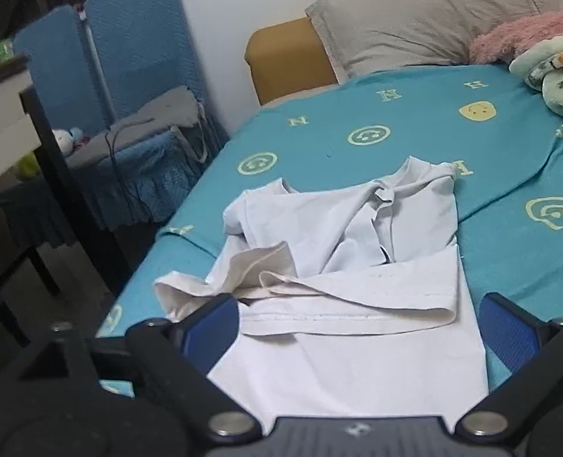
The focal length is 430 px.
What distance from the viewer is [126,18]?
125.7 centimetres

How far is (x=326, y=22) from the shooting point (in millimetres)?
1032

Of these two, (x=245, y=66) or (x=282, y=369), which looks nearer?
(x=282, y=369)

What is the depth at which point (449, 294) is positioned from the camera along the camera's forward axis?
290mm

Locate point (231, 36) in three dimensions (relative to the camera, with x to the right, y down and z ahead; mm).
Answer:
(-176, -595, 1265)

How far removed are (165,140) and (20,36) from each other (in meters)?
0.929

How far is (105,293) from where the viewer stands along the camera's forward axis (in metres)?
1.314

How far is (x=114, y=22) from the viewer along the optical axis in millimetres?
1269

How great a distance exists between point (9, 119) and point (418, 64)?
90.0 centimetres

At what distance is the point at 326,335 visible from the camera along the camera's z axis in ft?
1.065

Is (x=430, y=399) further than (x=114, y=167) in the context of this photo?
No

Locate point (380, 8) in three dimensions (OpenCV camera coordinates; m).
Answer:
(0.228, -0.541, 0.949)

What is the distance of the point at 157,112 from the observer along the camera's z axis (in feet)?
4.265

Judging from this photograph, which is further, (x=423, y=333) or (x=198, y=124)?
(x=198, y=124)

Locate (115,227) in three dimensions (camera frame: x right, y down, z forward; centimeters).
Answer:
(-49.0, 0.5, 121.2)

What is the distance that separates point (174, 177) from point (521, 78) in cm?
85.7

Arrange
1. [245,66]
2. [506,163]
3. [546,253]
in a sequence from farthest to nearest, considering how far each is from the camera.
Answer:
1. [245,66]
2. [506,163]
3. [546,253]

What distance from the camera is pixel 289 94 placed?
1161mm

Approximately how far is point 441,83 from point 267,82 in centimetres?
51.5

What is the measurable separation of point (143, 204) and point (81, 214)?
0.255m

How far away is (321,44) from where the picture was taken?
107.1cm

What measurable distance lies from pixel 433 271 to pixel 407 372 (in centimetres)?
8.2

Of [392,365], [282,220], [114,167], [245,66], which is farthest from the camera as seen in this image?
[245,66]
